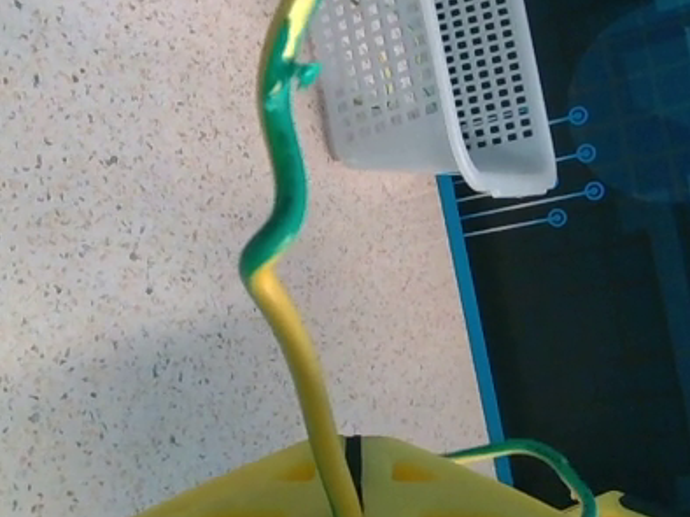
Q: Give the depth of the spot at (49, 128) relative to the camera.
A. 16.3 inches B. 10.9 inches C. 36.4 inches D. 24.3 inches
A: B
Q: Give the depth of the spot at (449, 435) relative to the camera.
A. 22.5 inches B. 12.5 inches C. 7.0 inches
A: A
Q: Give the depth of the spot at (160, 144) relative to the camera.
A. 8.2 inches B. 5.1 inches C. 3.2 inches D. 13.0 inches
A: D
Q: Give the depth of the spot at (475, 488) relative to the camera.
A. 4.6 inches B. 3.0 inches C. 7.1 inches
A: B
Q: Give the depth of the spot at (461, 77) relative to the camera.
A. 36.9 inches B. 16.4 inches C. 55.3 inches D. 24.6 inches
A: D
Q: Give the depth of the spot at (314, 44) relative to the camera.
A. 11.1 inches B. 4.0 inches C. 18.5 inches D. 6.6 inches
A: C
